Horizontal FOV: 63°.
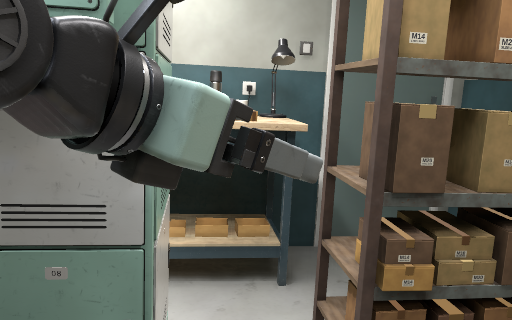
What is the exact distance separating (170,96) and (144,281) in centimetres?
49.8

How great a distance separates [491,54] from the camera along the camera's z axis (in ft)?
3.587

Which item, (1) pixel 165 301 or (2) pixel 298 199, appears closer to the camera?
(1) pixel 165 301

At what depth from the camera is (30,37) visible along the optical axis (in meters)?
0.178

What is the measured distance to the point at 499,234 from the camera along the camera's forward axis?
1.210 metres

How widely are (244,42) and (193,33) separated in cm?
32.2

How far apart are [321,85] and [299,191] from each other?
2.384 feet

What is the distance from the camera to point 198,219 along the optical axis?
2.414 meters

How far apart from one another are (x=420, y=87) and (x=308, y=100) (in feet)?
2.597

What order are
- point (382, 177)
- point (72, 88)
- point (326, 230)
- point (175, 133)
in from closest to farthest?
point (72, 88) → point (175, 133) → point (382, 177) → point (326, 230)

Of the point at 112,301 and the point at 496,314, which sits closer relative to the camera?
the point at 112,301

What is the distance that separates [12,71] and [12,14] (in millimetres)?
23

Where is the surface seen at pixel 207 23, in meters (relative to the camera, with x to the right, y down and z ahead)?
(-0.301, -0.848, 2.584)

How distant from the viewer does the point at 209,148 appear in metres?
0.240

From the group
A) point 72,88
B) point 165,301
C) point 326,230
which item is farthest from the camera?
point 326,230

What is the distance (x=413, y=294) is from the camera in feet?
3.826

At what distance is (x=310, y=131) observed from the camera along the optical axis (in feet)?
9.140

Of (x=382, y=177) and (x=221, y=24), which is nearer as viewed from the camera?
(x=382, y=177)

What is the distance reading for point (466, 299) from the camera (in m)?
1.303

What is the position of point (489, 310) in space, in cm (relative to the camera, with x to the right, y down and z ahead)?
(68.9, 44.4, 122.7)

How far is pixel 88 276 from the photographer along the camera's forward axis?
643mm

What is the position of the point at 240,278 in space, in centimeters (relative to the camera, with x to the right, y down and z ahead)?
(-8.8, 67.3, 236.3)
